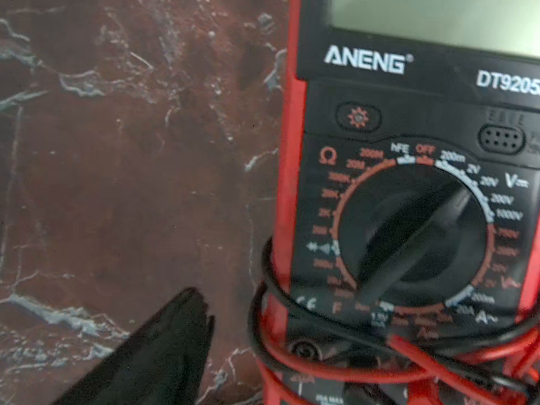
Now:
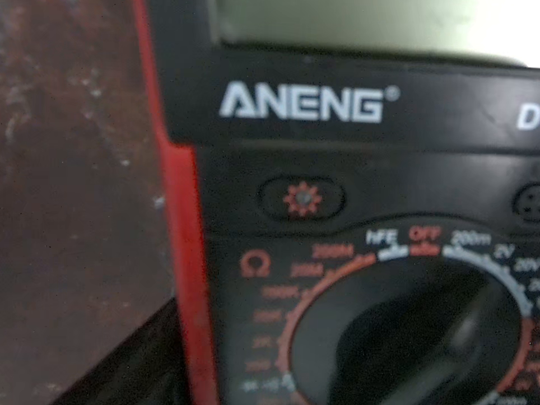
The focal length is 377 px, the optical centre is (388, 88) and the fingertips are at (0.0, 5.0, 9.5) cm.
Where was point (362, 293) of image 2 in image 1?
[387, 188]
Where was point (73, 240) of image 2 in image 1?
[192, 195]
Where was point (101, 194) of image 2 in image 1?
[213, 161]
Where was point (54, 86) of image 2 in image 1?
[195, 88]
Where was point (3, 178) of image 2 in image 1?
[159, 149]
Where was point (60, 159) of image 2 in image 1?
[193, 136]
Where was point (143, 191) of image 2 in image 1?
[239, 159]
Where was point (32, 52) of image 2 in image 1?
[186, 68]
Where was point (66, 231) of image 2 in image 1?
[189, 188]
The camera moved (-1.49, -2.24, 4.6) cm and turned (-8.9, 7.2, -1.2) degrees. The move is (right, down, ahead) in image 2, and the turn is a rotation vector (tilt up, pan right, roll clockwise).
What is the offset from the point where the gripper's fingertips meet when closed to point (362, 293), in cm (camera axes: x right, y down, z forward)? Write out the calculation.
Same point in image 1: (387, 188)
Lens distortion: small
Without the rotation = (387, 188) rotated by (8.9, -7.2, 1.2) degrees = (339, 127)
Shift in y = 127 − 293 = -166 px
Pixels from centre = 127 − 88 = 39 px
Depth = (focal length × move down − pixels from centre × move ahead) / shift = (377 × (-2.24) − 39 × 4.6) / (-166) = (-844.48 − 179.4) / (-166) = -1023.88 / (-166) = 6.2 cm
Right of the camera ≈ -0.4 cm
Down from the camera ≈ 3.1 cm
From the fingertips = (right, down, depth) − fingertips = (-0.4, 3.1, 6.2) − (0.0, 5.0, 9.5) = (-0.4, -1.9, -3.3) cm
If I closed now, would that point be between the fingertips? no
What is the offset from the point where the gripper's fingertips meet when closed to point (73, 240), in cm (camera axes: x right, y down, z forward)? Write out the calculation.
Same point in image 1: (192, 195)
Lens distortion: small
Without the rotation = (192, 195) rotated by (8.9, -7.2, 1.2) degrees = (133, 135)
Shift in y = 135 − 240 = -105 px
Pixels from centre = 135 − 88 = 47 px
Depth = (focal length × move down − pixels from centre × move ahead) / shift = (377 × (-2.24) − 47 × 4.6) / (-105) = (-844.48 − 216.2) / (-105) = -1060.68 / (-105) = 10.1 cm
Right of the camera ≈ -8.5 cm
Down from the camera ≈ 3.8 cm
From the fingertips = (right, down, depth) − fingertips = (-8.5, 3.8, 10.1) − (0.0, 5.0, 9.5) = (-8.5, -1.2, 0.6) cm
If I closed now, would that point be between the fingertips? no
